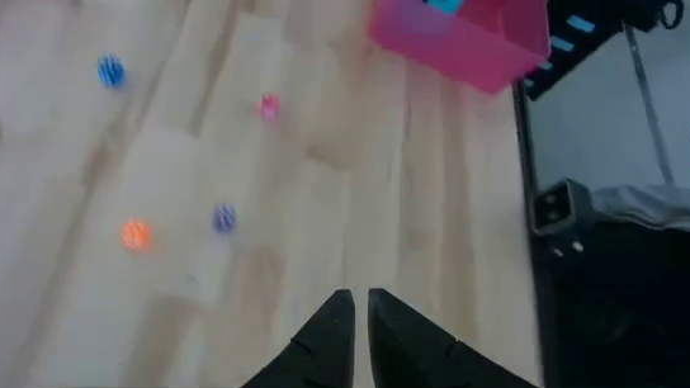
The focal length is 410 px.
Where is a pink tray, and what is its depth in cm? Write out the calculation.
Location: (486, 45)
Endpoints: (382, 46), (549, 46)
Apparent span = 549 - 382 = 167 px
True span ≈ 17.2 cm
Depth = focal length * true span / apparent span = 410 * 17.2 / 167 = 42.2 cm
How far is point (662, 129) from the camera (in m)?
2.157
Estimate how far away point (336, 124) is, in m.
0.377
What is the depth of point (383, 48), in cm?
43.7
